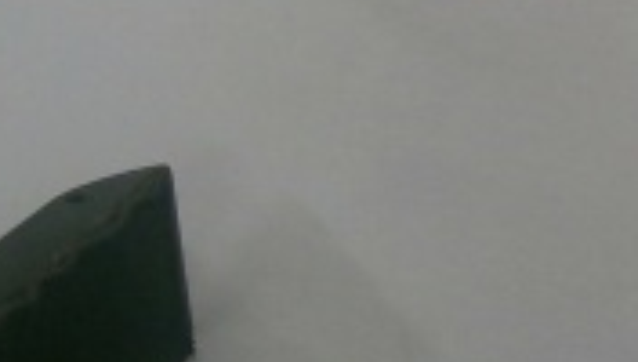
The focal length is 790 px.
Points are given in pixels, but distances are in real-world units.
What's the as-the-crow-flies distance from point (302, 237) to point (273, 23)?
0.035 metres
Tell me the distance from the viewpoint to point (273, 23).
0.122 metres
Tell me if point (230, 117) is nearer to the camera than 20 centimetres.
Yes
